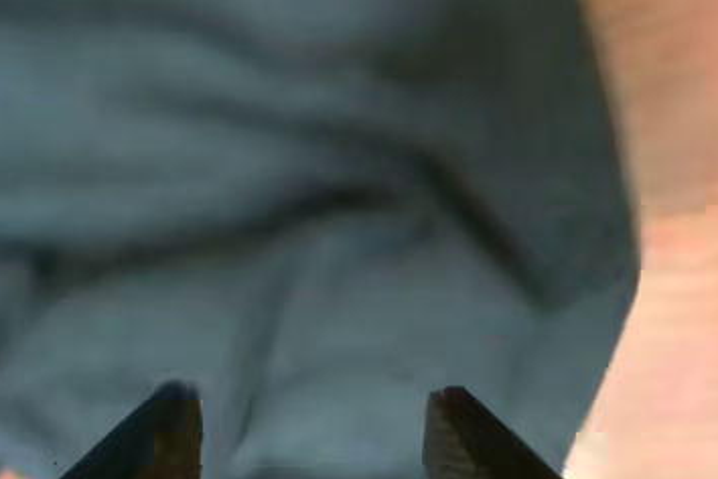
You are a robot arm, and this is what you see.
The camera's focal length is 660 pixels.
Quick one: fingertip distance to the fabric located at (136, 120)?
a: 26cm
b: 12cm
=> b
